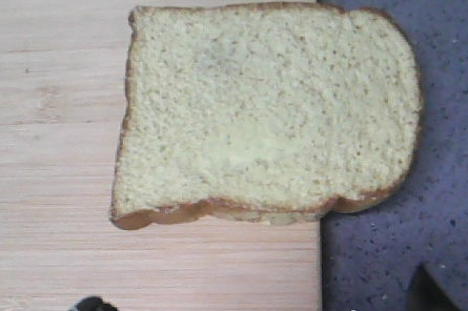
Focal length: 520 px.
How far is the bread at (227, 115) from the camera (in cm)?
24.5
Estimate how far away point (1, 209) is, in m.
0.26
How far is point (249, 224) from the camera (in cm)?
24.6
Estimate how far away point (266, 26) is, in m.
0.26
